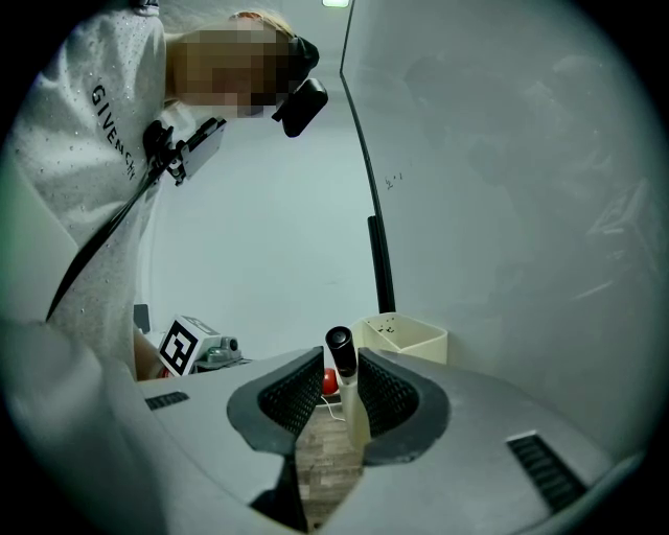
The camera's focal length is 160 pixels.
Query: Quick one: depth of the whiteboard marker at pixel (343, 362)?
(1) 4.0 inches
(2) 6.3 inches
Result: (1) 4.0 inches
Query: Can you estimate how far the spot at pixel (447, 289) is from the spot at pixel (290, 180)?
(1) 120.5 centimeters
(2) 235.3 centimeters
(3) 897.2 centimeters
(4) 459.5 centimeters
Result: (1) 120.5 centimeters
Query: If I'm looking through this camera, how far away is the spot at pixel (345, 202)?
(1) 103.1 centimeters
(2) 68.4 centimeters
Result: (1) 103.1 centimeters
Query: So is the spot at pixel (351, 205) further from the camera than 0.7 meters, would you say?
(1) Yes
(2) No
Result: (1) Yes
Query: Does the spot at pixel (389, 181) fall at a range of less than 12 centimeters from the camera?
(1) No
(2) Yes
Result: (1) No
